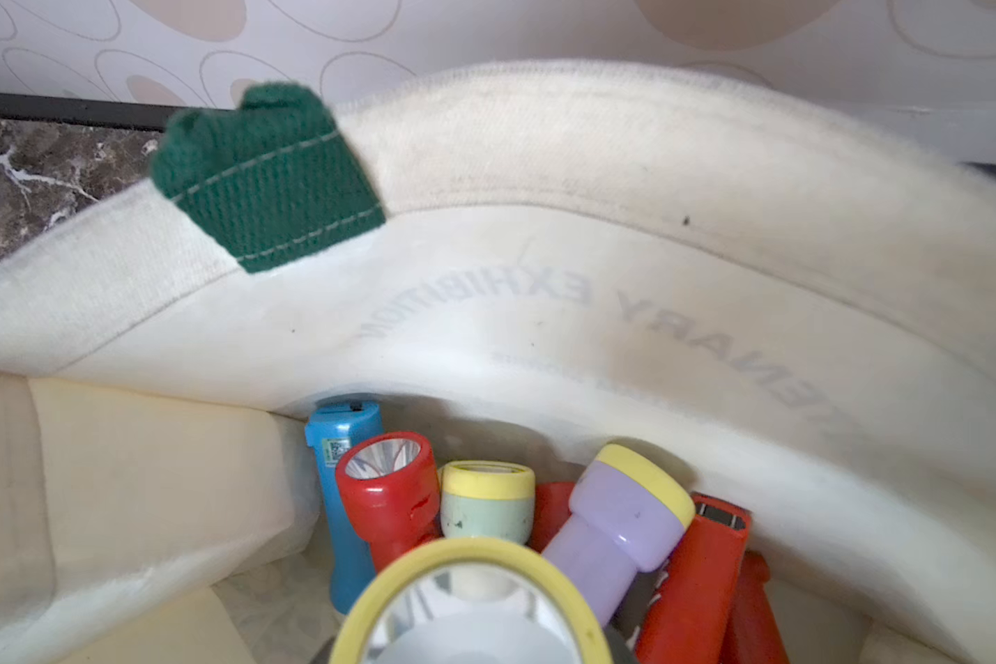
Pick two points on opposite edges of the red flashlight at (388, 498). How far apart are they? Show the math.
Actual span ~ 4.4 cm
Edge pixels: (348, 517), (438, 476)
Span in pixels = sqrt((438 - 348)**2 + (517 - 476)**2) = 99 px
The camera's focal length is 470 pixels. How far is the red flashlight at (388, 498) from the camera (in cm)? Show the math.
Distance = focal length * actual span / span in pixels = 470 * 4.4 / 99 = 20.9 cm
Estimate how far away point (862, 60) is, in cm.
23.6
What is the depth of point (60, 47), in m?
0.383
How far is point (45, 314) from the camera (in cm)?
10.4
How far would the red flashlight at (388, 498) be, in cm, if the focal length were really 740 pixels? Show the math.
Distance = focal length * actual span / span in pixels = 740 * 4.4 / 99 = 32.9 cm
